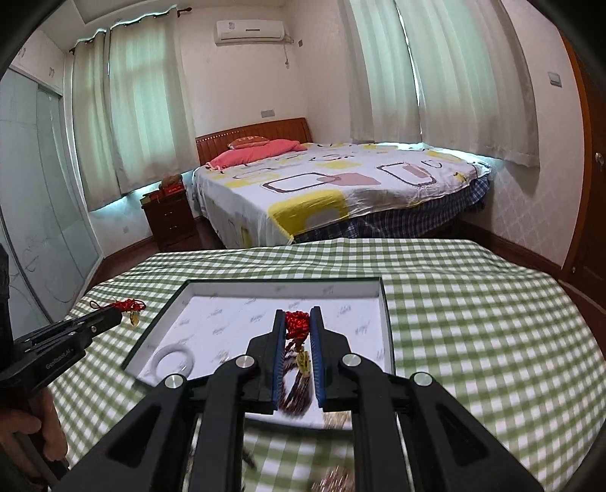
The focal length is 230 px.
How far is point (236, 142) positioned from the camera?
203.5cm

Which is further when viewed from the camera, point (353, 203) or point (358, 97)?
point (358, 97)

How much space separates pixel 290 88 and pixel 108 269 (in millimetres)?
2956

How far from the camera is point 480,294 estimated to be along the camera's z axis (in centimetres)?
28.0

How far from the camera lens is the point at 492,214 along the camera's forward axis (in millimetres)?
1119

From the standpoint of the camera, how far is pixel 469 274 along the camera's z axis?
32.4 cm

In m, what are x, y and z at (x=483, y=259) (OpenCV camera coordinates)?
(0.399, -0.002, 0.379)

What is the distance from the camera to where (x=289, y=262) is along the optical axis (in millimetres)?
478

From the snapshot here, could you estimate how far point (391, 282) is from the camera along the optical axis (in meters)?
0.342

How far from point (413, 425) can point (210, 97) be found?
2822 mm

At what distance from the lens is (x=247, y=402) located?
2.39 inches

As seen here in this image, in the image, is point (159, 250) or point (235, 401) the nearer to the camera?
point (235, 401)

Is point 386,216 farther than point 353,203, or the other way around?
point 386,216

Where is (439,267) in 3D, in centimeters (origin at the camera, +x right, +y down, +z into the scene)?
(27.6, 1.4, 38.7)

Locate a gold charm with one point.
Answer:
[303, 359]

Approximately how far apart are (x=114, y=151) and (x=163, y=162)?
576mm

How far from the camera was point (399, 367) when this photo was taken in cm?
22.3

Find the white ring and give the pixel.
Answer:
[174, 363]

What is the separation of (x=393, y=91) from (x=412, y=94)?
0.154 meters
